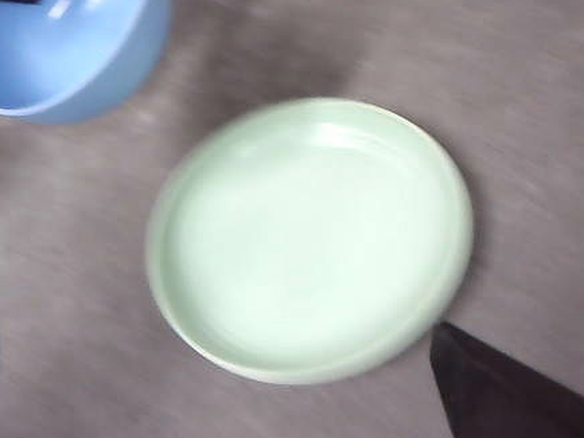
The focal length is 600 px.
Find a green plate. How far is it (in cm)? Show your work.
Position in the image: (308, 246)
Edge pixels: (148, 240), (471, 240)
Size in pixels = 471 - 148 = 323 px
Actual size: about 20.3 cm
Depth = focal length * actual size / size in pixels = 600 * 20.3 / 323 = 37.7 cm
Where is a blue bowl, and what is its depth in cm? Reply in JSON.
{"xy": [61, 58], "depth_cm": 44.0}
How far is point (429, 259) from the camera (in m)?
0.362
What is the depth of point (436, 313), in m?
0.343
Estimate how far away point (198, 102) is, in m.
0.499
